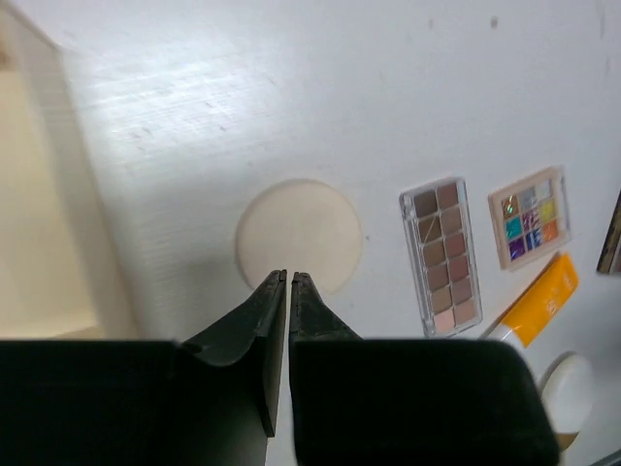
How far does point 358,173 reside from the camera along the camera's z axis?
0.894 ft

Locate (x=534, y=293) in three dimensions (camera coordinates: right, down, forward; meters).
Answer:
(0.207, 0.051, 0.339)

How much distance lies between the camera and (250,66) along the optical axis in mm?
236

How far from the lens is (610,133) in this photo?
1.112 ft

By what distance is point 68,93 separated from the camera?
0.206 metres

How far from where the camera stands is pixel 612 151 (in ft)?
1.132

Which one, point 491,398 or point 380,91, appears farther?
point 380,91

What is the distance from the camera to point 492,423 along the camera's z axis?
29 mm

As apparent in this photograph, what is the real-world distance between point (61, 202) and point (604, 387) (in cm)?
54.4

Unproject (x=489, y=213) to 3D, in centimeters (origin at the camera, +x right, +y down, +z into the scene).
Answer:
(15.4, -2.0, 31.4)

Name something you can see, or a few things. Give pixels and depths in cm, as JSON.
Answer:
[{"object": "puff", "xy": [300, 228], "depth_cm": 26.8}]

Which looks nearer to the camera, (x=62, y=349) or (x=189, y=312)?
(x=62, y=349)

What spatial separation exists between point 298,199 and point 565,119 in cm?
24.4

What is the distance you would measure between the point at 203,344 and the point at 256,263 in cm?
18.6

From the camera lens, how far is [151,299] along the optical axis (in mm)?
247

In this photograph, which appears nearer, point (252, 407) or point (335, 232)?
point (252, 407)

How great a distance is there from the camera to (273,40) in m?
0.236

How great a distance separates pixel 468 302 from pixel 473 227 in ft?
0.214
